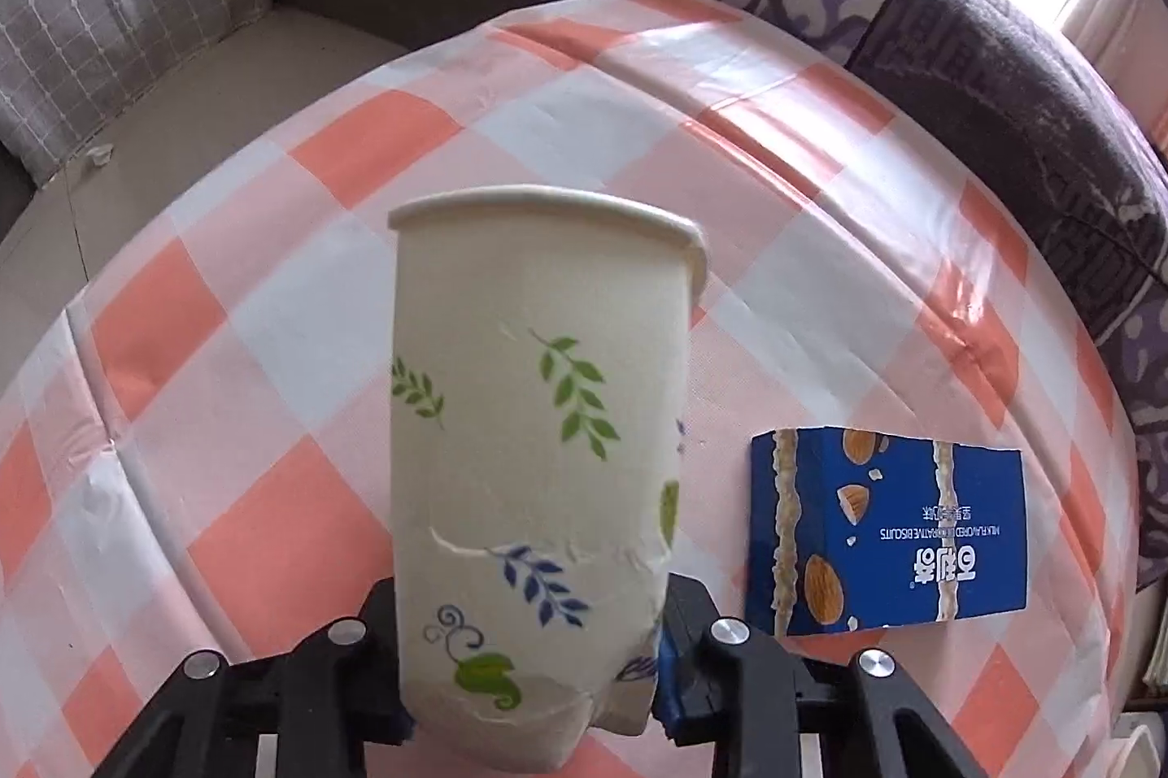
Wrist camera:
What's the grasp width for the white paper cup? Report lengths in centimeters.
4 cm
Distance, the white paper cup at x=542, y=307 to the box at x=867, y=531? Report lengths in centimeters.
11 cm
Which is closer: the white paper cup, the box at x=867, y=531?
the white paper cup
